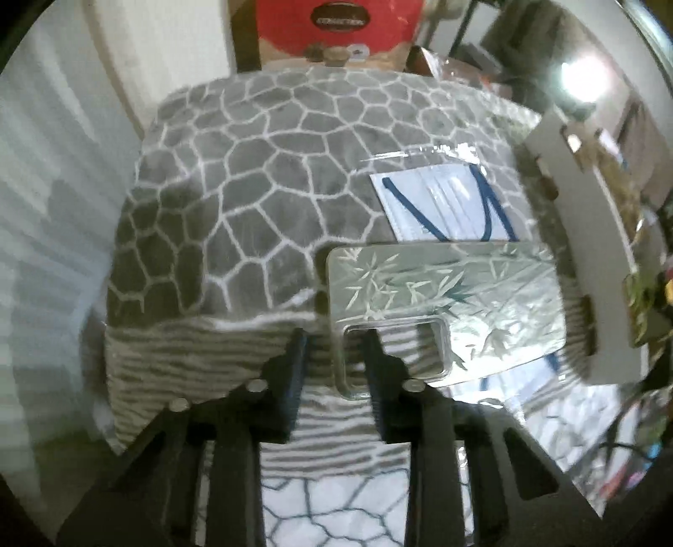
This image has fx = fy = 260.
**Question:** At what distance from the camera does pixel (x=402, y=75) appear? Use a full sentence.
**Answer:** Pixel (x=402, y=75) lies at roughly 8.0 inches from the camera.

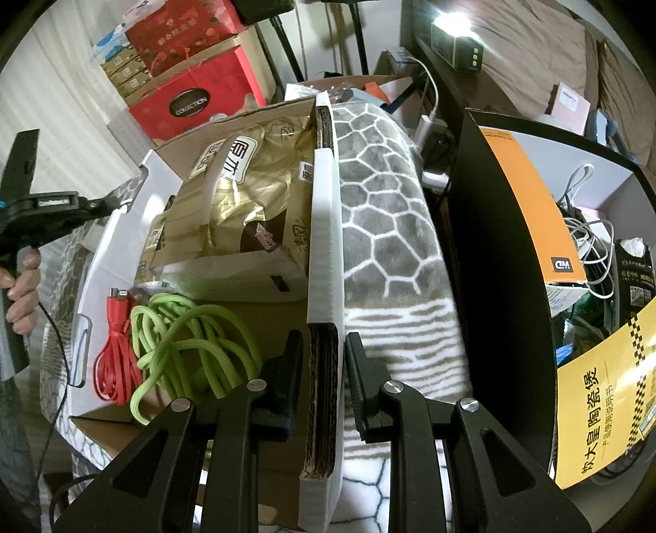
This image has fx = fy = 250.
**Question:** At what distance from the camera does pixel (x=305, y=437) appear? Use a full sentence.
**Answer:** Pixel (x=305, y=437) lies at roughly 4.7 inches from the camera.

